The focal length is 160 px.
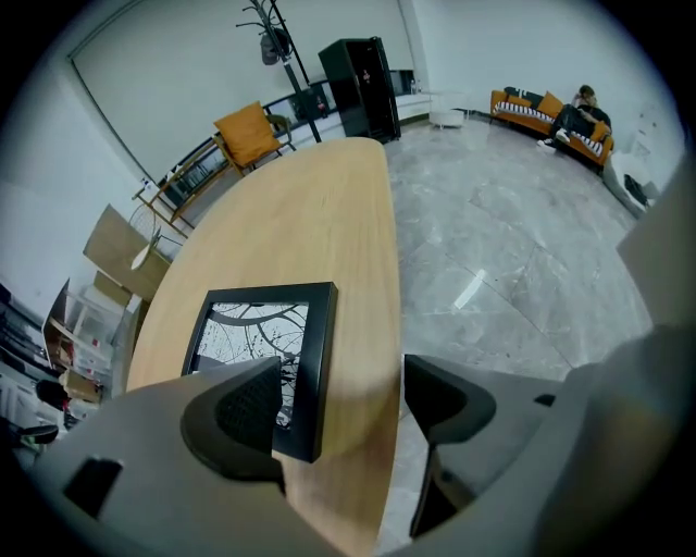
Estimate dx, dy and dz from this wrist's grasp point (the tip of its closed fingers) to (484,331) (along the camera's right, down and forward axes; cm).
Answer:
(45.7, 12.3, 33.9)

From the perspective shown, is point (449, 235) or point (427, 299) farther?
point (449, 235)

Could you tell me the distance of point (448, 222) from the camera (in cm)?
70.8

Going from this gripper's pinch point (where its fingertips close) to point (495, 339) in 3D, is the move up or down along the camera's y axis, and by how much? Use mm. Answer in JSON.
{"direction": "down", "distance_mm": 150}

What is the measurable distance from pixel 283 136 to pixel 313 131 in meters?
0.39

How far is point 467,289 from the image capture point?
535mm

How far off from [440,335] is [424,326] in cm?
6.2

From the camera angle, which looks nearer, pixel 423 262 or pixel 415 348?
pixel 415 348

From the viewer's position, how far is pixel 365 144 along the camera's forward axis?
24.5 cm

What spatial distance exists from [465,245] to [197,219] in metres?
2.06

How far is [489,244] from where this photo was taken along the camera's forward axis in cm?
59.1

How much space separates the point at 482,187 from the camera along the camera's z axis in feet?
2.54

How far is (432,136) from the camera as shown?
1352 mm

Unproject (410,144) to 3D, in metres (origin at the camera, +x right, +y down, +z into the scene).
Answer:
(0.635, -1.352, 1.313)

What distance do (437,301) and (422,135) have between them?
198.1 centimetres

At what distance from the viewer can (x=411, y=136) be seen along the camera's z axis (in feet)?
4.72

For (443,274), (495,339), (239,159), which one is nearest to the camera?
(495,339)

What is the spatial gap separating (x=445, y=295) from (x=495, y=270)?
0.838 ft

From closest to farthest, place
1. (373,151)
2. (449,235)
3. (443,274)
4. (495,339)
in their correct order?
(373,151) < (495,339) < (443,274) < (449,235)

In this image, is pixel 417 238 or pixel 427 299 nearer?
pixel 427 299

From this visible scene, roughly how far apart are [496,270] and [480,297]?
156 millimetres

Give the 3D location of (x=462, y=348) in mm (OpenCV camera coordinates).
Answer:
(376, 226, 448)

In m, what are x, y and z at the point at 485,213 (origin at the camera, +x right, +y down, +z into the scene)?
(0.720, -0.341, 0.675)

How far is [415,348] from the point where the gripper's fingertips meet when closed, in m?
0.47

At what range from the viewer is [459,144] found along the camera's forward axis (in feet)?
3.76

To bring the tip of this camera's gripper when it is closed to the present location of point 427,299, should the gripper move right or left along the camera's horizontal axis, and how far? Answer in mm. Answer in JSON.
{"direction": "right", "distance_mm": 287}

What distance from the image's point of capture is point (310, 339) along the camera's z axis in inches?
3.92
